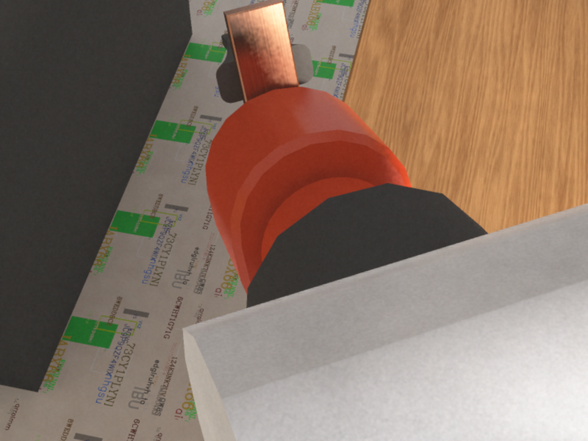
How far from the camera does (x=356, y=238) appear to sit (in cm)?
22.9

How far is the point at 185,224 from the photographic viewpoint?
1426 millimetres

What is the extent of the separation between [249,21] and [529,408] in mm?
188

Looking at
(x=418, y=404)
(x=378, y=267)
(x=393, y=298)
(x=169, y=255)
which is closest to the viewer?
(x=418, y=404)

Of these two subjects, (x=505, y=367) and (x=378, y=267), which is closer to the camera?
(x=505, y=367)

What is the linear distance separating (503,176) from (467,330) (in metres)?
0.439

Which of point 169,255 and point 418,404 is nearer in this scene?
point 418,404

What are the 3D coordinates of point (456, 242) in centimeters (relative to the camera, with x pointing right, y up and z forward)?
(3.7, -0.5, 22.4)

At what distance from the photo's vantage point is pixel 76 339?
130.5cm

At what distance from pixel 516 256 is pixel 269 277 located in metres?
0.074

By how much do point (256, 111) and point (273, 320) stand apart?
0.142 m

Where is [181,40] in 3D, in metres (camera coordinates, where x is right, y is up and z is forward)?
(-0.187, 0.298, 1.622)

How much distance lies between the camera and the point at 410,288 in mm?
187

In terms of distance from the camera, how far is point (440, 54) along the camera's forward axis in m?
0.668

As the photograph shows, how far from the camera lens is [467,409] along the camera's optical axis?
6.45 inches

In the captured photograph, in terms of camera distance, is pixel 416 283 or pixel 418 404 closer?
pixel 418 404

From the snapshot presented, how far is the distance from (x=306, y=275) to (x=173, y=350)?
1.088 metres

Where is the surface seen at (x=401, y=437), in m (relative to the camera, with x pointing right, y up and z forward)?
(0.018, -0.036, 0.161)

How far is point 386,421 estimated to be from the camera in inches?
6.40

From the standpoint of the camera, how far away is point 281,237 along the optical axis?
0.249 m

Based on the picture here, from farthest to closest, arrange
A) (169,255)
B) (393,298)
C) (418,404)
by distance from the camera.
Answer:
(169,255), (393,298), (418,404)

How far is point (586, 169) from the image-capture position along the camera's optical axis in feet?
1.976

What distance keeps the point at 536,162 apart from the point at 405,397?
46.5cm
